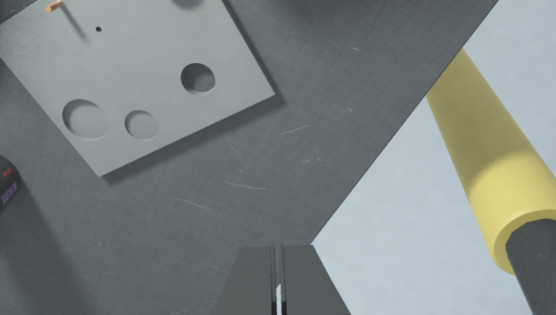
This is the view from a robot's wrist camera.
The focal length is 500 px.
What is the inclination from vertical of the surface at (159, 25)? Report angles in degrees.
90°
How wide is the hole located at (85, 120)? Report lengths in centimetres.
4 cm
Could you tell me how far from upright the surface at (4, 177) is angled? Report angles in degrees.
3°
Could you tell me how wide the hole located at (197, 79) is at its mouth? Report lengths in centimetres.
3 cm
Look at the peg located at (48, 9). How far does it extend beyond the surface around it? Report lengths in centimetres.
2 cm
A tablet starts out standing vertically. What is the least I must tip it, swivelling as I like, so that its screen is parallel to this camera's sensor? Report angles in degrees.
59°
